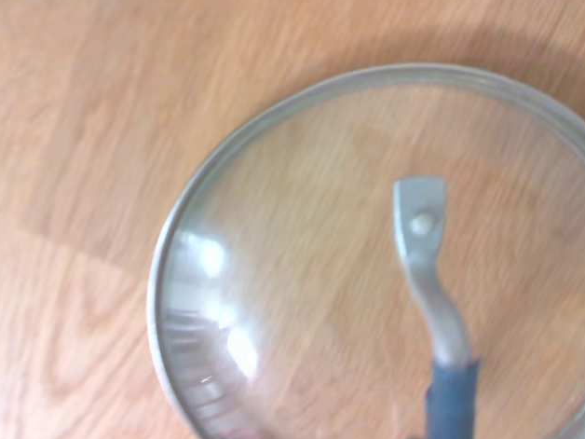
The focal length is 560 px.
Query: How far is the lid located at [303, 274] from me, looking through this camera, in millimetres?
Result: Roughly 186 millimetres
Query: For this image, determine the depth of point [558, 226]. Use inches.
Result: Roughly 7.2 inches
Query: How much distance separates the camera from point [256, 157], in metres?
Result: Roughly 0.175 metres
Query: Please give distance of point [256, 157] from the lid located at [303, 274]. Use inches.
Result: Roughly 1.6 inches
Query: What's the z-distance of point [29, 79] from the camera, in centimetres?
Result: Roughly 16.8 centimetres
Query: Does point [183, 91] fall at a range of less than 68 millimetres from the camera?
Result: No
